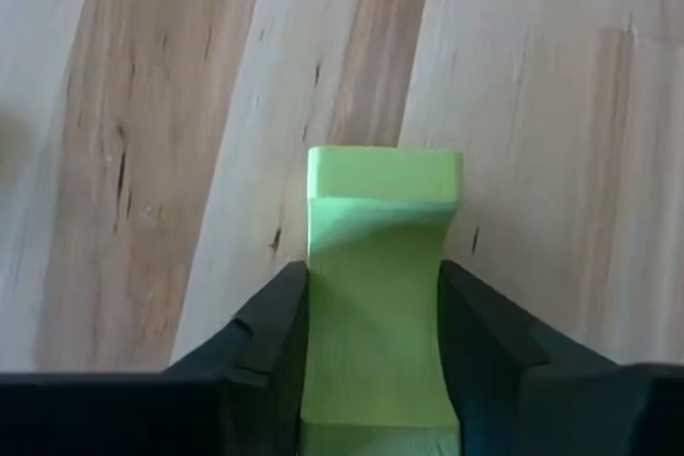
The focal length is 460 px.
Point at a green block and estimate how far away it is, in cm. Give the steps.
Pixel: (384, 191)
Edge pixels: (379, 425), (387, 148)
Span in the image = √((387 − 379)² + (425 − 148)²) = 277 px
Actual span ≈ 5.4 cm
Depth = focal length × actual span ÷ span in the image = 460 × 5.4 ÷ 277 = 9.0 cm
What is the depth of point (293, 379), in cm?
8.0
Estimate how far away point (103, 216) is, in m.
0.11
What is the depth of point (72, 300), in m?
0.11
